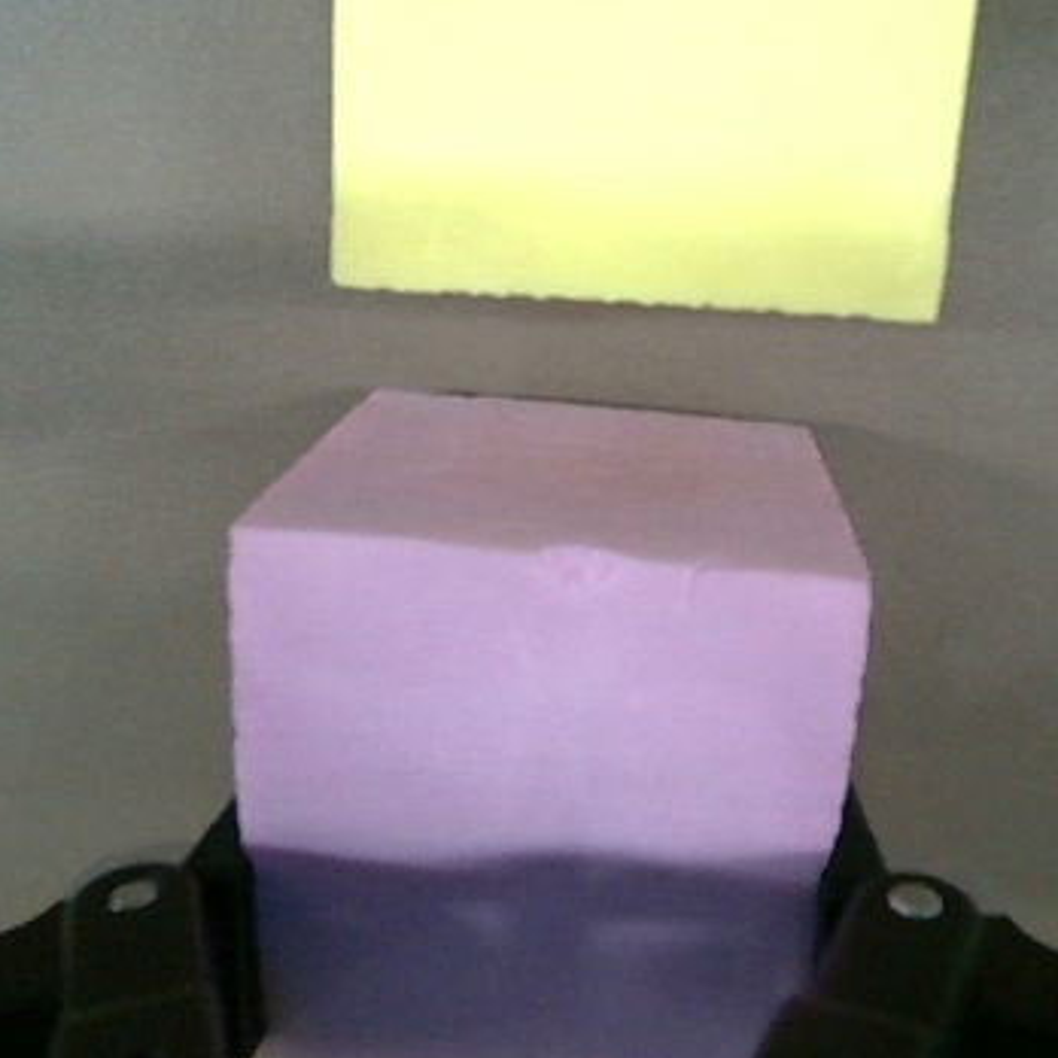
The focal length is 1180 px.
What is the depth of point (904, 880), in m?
0.117
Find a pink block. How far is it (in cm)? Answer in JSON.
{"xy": [551, 636], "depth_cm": 11.4}
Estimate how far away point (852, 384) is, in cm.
17.4
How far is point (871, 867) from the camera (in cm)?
12.3
